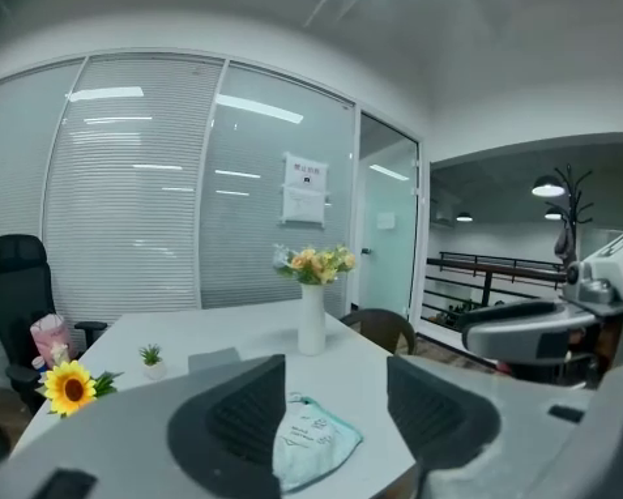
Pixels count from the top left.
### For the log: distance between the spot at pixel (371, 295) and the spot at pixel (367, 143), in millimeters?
1913

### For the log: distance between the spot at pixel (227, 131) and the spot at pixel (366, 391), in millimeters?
1461

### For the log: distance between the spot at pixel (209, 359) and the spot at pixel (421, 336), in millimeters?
2219

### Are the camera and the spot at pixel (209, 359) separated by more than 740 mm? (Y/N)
N.

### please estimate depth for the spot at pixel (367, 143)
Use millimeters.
2008

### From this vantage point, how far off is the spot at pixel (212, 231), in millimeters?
1135

